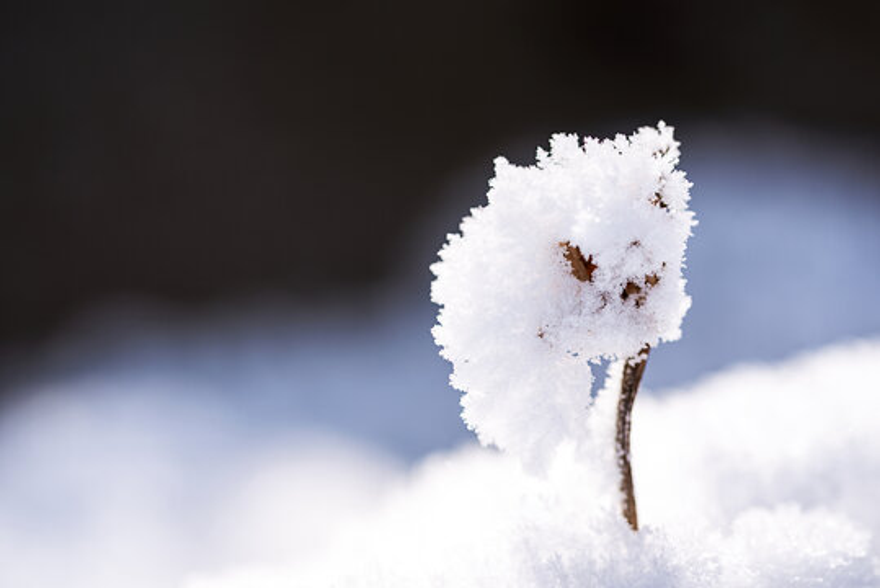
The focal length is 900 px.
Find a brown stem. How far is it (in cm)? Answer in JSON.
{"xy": [624, 430], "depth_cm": 10.2}
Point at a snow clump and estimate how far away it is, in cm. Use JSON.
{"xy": [562, 283], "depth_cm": 9.9}
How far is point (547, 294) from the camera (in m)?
0.098
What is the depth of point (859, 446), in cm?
13.6
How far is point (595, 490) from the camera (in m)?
0.108
